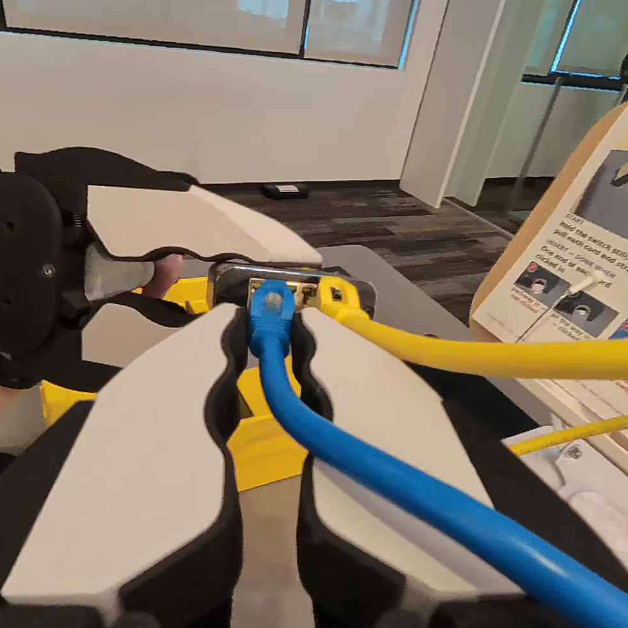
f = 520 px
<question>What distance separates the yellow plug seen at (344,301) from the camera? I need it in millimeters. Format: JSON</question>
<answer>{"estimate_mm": 151}</answer>
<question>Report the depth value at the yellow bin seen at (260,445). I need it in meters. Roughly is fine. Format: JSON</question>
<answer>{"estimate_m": 0.41}</answer>
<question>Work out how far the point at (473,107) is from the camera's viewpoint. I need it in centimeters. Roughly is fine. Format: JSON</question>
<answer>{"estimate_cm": 354}</answer>
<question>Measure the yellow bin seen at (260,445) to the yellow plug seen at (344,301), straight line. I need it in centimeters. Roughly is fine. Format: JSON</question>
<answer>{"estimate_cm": 28}</answer>
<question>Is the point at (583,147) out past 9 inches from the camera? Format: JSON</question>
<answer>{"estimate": true}</answer>
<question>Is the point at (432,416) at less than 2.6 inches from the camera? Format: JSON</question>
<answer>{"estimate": false}</answer>
